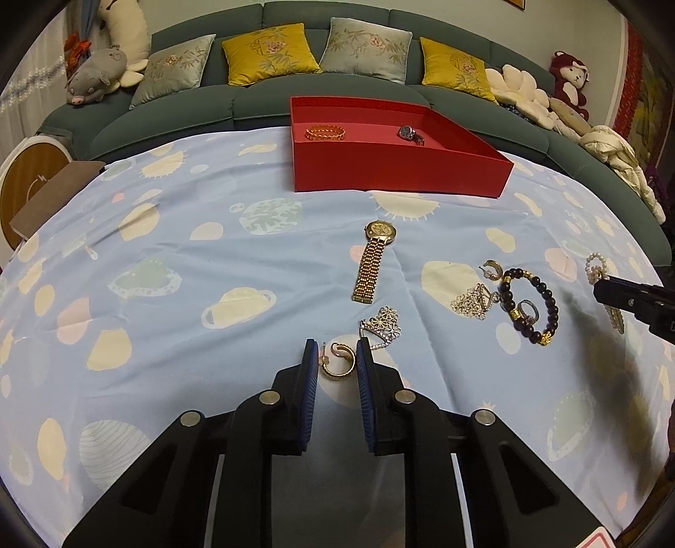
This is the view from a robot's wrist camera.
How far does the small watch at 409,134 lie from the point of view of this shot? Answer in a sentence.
I'd estimate 13.6 inches.
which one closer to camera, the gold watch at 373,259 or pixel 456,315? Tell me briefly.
Looks like pixel 456,315.
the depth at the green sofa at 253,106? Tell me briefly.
Roughly 27.4 inches from the viewpoint.
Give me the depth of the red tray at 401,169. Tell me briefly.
8.7 inches, roughly.
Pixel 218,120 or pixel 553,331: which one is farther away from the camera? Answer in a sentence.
The more distant is pixel 218,120.
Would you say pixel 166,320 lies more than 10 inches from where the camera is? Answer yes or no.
no
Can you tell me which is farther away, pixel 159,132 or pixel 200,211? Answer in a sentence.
Pixel 159,132, it's more distant.
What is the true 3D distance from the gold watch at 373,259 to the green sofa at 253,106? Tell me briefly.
Best guess: 32.9 inches.
